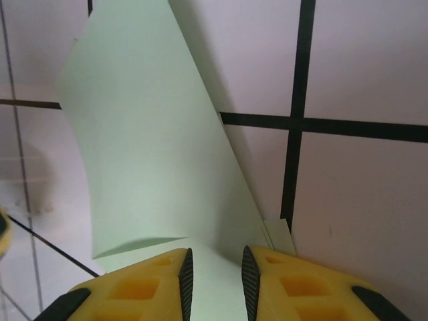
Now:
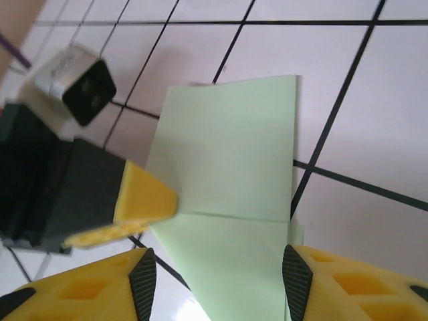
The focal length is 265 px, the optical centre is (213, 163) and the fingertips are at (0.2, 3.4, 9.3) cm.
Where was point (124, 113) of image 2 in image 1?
[19, 113]
